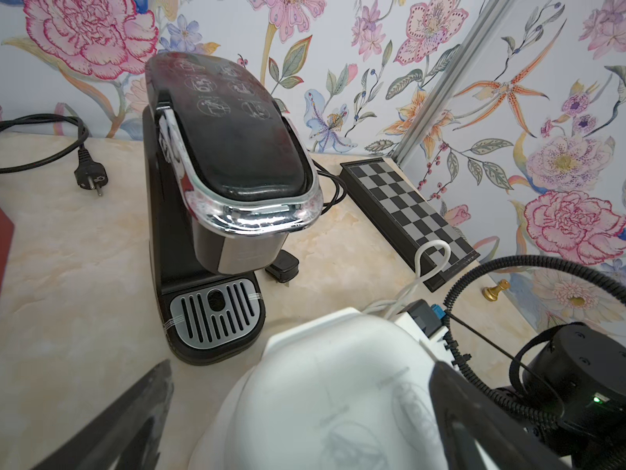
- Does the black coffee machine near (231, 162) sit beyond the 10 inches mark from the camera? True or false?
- False
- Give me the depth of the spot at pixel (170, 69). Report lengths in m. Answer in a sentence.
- Along the camera's viewing axis, the spot at pixel (170, 69) is 0.195 meters out.
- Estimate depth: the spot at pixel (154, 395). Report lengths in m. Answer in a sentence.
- The camera sees the spot at pixel (154, 395) at a depth of 0.081 meters.
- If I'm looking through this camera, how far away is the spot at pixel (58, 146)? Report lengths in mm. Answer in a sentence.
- In this image, the depth of the spot at pixel (58, 146) is roughly 401 millimeters.
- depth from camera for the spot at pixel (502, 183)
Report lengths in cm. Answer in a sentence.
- The range from the camera to the spot at pixel (502, 183) is 64.4 centimeters.
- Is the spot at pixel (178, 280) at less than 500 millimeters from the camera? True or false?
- True
